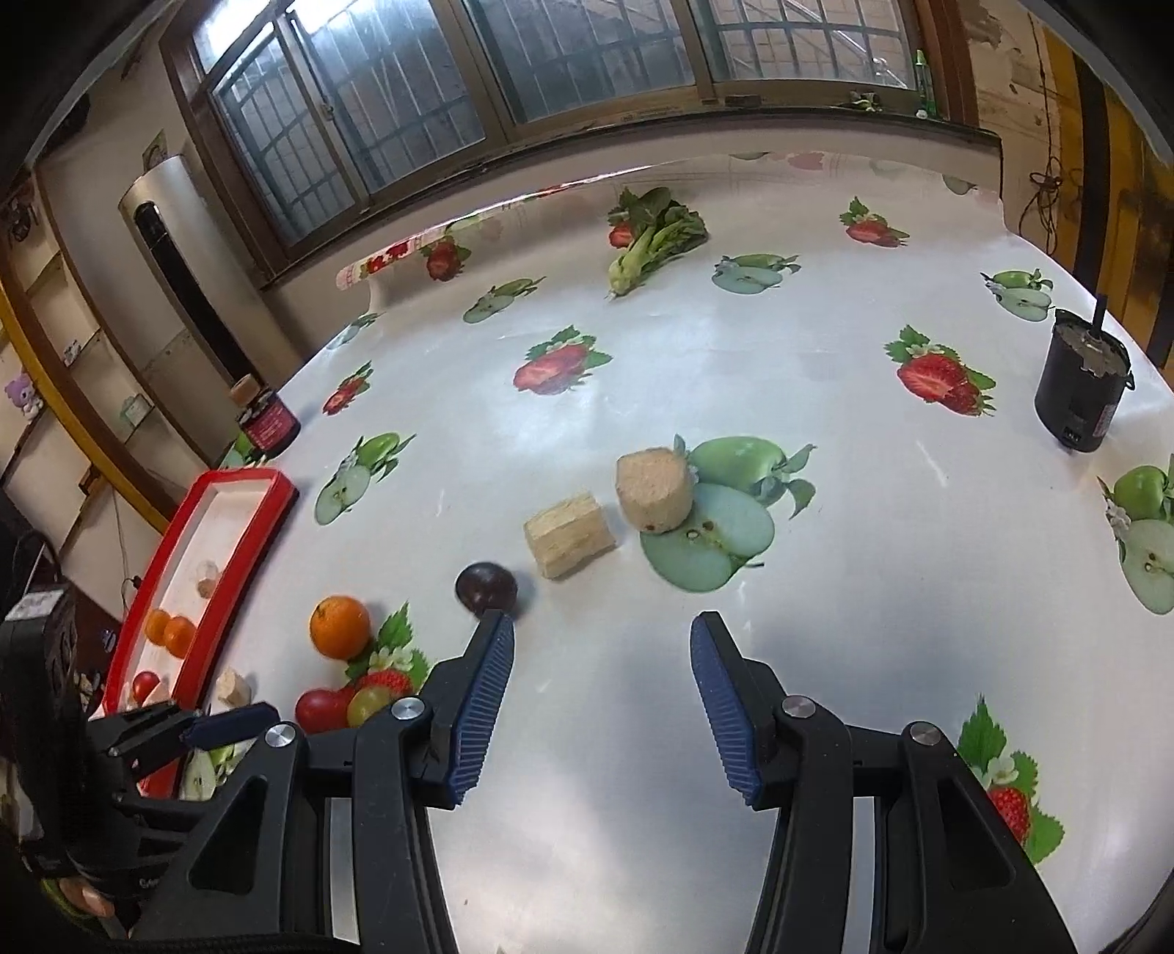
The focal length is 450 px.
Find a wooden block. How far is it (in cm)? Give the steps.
Position in the image: (564, 534)
Edges: (532, 553), (603, 516)
Size in the image = sqrt((603 - 532)^2 + (553 - 516)^2) = 80 px
Actual size ≈ 3.4 cm
Depth = focal length * actual size / size in the image = 450 * 3.4 / 80 = 19.1 cm
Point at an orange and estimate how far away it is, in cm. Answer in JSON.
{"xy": [340, 621], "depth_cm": 19.3}
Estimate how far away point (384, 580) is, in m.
0.235
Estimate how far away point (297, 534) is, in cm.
29.3
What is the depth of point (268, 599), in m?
0.258
